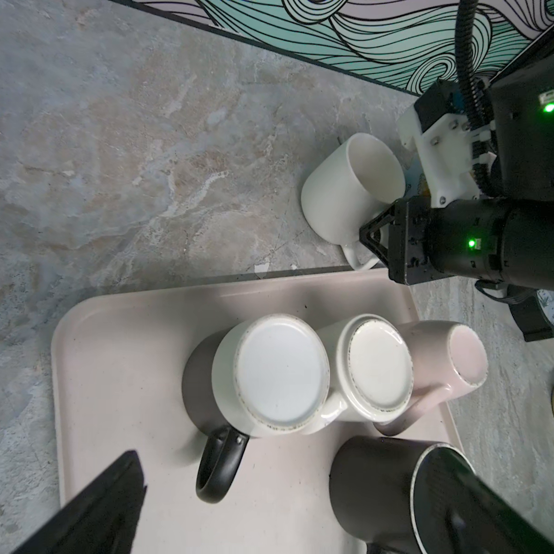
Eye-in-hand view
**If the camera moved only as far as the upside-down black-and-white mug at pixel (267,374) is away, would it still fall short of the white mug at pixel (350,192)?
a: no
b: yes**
b: yes

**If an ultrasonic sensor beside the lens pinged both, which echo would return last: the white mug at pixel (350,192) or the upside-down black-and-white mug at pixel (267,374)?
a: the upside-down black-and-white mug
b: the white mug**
b: the white mug

